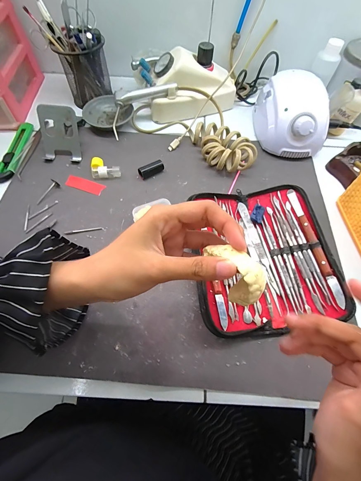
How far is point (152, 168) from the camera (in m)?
0.374
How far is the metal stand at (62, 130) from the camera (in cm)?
38.3
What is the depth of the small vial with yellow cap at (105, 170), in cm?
38.5
